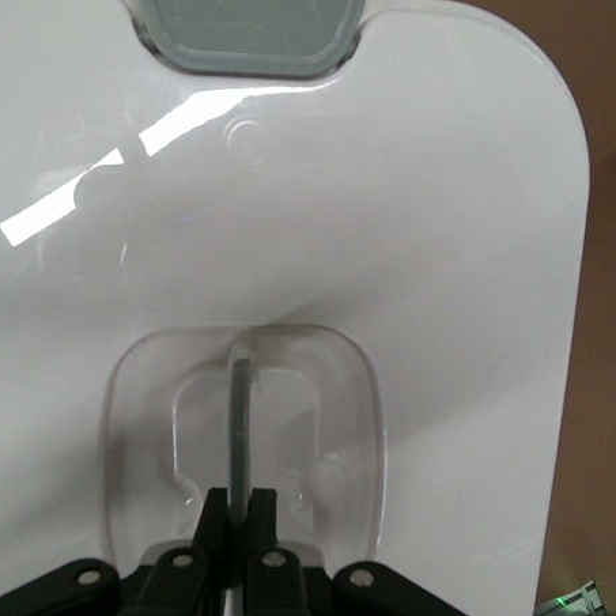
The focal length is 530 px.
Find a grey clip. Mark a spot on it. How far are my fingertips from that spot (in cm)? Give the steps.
Where the fingertips would meet: at (240, 520), depth ≈ 16.4 cm
Grey clip: at (283, 33), depth ≈ 14.7 cm
Forward = object depth − fingertip depth = 14.7 − 16.4 = -1.7 cm
Right of the fingertips ≈ 1.3 cm
Down from the fingertips ≈ -14.3 cm
Distance = √(forward² + right² + down²) = √((-1.7)² + 1.3² + (-14.3)²) = 14.5 cm
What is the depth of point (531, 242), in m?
0.168
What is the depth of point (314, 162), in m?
0.158
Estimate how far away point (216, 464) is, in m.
0.188
